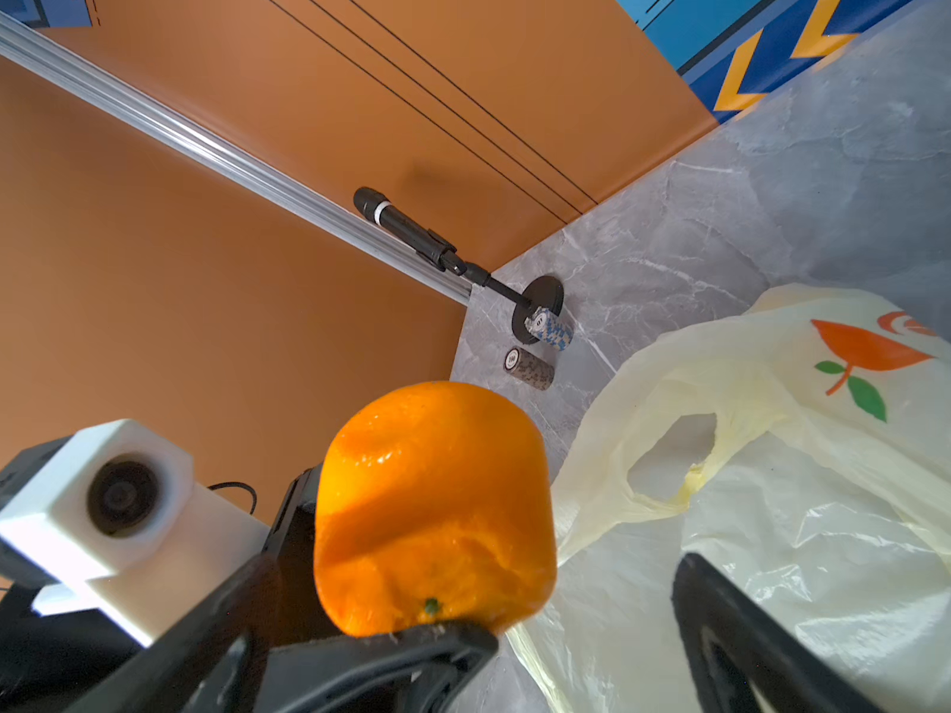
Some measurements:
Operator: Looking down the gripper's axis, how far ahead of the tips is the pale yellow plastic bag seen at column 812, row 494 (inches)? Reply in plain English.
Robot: The pale yellow plastic bag seen at column 812, row 494 lies ahead of the gripper tips, along the gripper axis, by 5.8 in.
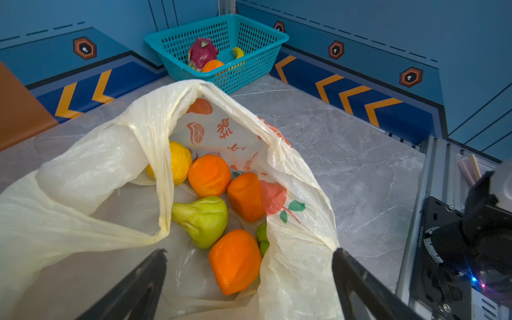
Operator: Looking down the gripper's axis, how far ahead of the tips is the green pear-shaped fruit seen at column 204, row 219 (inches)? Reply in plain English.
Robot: The green pear-shaped fruit seen at column 204, row 219 lies ahead of the gripper tips, along the gripper axis, by 5.1 in.
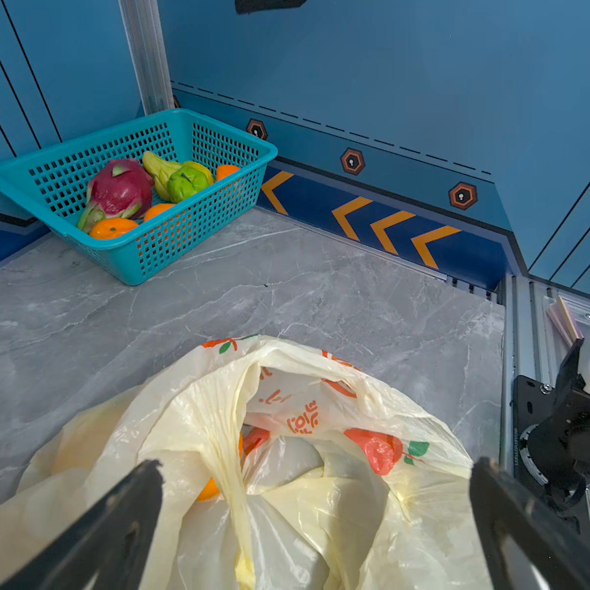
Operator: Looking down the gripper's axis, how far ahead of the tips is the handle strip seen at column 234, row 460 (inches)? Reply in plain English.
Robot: The handle strip seen at column 234, row 460 lies ahead of the gripper tips, along the gripper axis, by 3.2 in.
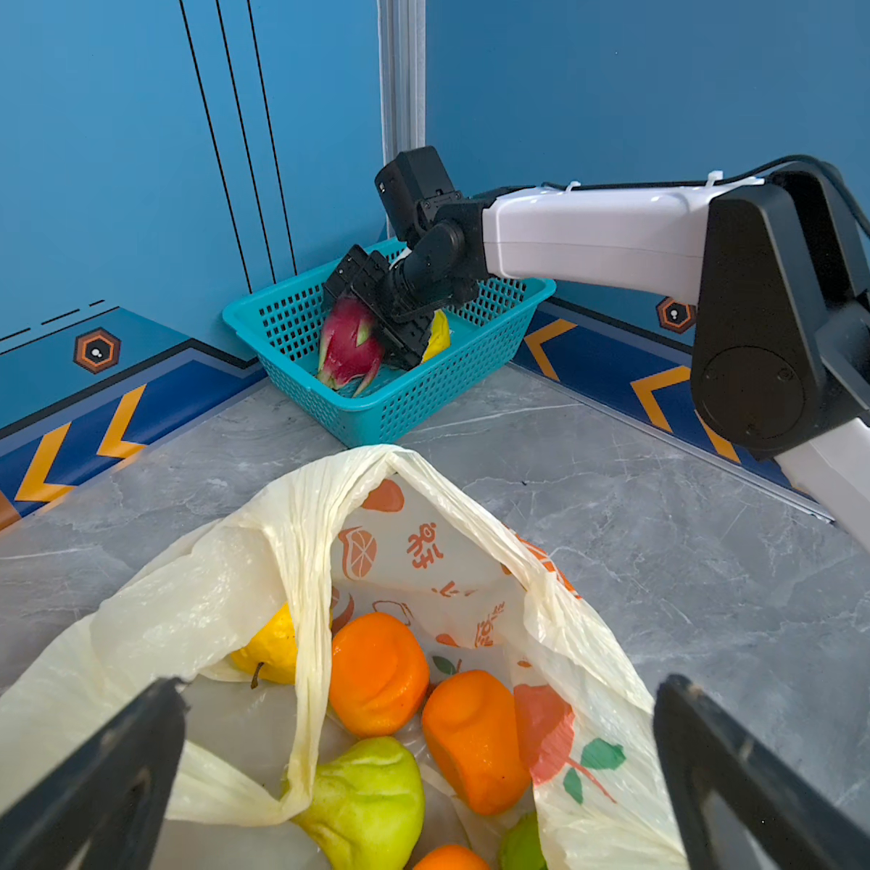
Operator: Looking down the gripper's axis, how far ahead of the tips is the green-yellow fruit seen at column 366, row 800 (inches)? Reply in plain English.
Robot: The green-yellow fruit seen at column 366, row 800 lies ahead of the gripper tips, along the gripper axis, by 3.8 in.
